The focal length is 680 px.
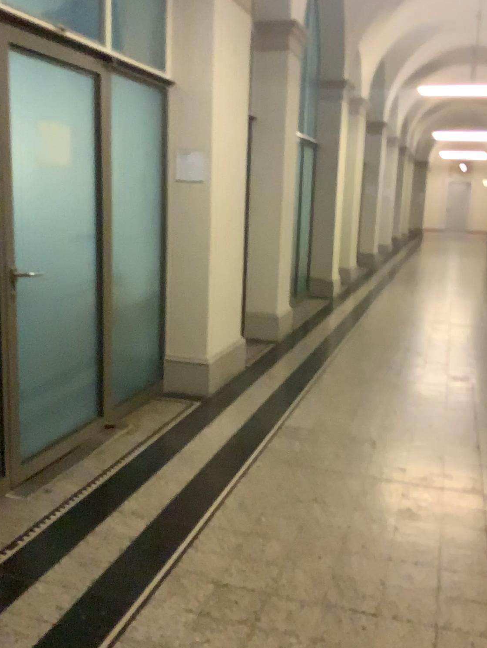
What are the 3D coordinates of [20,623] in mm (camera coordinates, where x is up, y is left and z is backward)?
(-1006, 747, -2336)

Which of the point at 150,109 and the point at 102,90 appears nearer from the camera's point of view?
the point at 102,90

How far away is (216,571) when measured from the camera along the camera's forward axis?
8.87 feet

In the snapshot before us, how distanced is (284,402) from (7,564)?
2.51 meters

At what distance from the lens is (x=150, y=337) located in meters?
4.76

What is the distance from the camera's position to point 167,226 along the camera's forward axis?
4.79 meters

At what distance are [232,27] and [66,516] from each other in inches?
135

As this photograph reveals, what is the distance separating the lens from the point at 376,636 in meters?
2.33

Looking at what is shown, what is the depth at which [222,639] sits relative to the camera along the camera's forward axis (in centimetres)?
229

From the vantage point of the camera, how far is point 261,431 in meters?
4.30

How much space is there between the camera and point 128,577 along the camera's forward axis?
263cm

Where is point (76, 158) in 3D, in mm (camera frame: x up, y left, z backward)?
(908, 915, -3735)

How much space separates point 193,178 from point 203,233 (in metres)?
0.39

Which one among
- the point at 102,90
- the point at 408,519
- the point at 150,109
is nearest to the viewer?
the point at 408,519

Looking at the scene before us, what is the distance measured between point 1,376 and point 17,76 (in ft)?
4.53

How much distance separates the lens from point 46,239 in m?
3.48

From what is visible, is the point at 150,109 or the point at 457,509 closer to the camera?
the point at 457,509

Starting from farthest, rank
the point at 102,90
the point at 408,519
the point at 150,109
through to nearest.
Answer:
the point at 150,109, the point at 102,90, the point at 408,519

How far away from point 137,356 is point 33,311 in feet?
4.23

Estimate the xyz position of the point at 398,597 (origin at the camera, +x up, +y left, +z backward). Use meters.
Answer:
(-1.03, -0.58, -2.55)

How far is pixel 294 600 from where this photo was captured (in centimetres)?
252

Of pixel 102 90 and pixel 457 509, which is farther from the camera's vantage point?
pixel 102 90

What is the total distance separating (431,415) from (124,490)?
7.53 feet
